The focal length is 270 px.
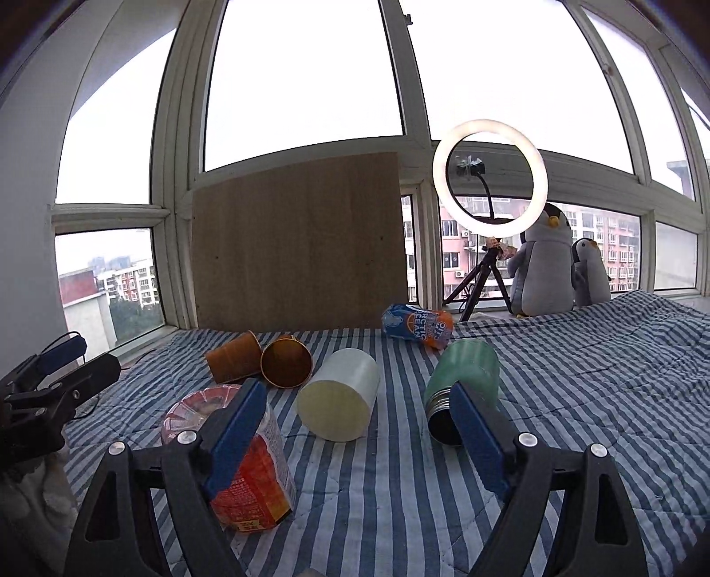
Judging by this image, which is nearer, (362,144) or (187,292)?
(362,144)

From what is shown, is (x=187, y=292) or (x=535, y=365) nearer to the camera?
(x=535, y=365)

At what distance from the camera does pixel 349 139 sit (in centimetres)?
61.2

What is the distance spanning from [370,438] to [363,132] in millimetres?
681

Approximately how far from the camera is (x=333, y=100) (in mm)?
583

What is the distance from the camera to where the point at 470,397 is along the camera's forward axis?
9.0cm

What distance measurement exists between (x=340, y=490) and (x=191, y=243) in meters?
0.708

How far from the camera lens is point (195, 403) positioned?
0.167 metres

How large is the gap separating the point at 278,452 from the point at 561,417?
288mm

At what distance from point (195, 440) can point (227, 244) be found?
0.653 m

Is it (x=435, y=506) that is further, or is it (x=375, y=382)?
(x=375, y=382)

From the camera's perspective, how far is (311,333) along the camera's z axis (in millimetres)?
579

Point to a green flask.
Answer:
(468,377)

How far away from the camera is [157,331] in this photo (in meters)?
0.650

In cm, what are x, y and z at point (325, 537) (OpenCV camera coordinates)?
(-2.2, 16.3, 14.3)

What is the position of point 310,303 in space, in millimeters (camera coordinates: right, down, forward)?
(-104, -9, 616)

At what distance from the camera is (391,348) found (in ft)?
1.564

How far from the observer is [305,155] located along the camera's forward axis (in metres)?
0.600
